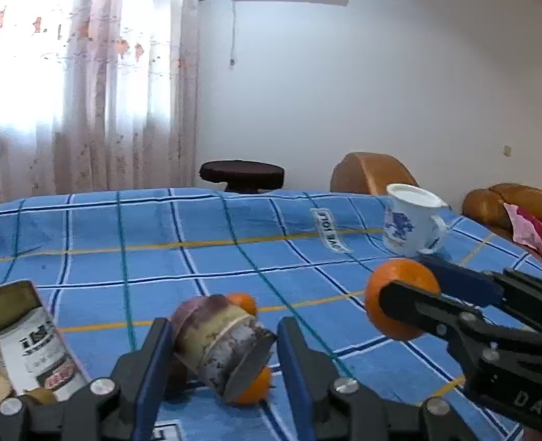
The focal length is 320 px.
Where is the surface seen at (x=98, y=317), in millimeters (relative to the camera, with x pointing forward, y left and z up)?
(251, 158, -89)

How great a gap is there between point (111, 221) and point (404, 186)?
1.562ft

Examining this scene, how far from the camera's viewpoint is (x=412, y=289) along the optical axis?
5.44 inches

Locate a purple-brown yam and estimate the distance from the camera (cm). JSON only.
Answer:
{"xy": [220, 348], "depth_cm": 10.4}

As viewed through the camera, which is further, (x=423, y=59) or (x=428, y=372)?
(x=423, y=59)

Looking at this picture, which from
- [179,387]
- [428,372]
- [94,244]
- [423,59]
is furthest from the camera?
[423,59]

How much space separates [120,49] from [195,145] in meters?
1.184

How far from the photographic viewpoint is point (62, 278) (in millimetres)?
303

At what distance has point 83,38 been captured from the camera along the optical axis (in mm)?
1057

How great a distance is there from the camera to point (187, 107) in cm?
231.4

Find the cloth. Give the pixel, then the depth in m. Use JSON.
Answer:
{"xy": [181, 255], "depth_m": 0.394}

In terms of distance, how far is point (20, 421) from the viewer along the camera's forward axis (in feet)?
0.153

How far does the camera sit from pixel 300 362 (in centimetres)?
8.9

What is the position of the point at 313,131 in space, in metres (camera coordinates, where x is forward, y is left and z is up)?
(2.518, -0.362, 0.731)

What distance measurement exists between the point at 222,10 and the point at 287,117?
1121mm

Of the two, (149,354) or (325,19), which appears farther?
(325,19)

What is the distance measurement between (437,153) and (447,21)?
123.8 centimetres

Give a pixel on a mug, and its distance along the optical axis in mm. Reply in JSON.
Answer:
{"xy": [412, 223], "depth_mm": 462}

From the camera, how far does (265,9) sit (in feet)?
7.404

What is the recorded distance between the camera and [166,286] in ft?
1.052
